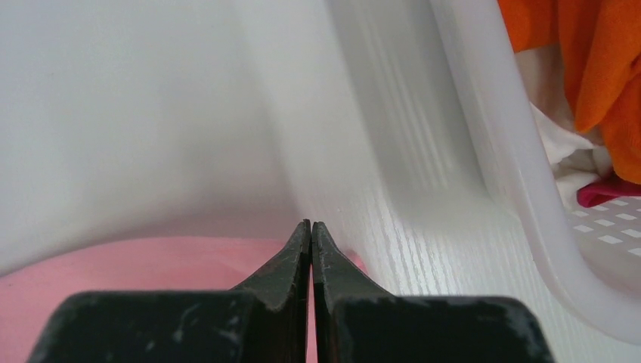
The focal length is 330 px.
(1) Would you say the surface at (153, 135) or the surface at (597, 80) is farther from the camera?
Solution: surface at (153, 135)
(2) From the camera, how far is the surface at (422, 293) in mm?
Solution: 203
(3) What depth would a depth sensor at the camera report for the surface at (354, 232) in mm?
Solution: 205
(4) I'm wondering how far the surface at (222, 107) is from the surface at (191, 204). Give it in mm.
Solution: 65
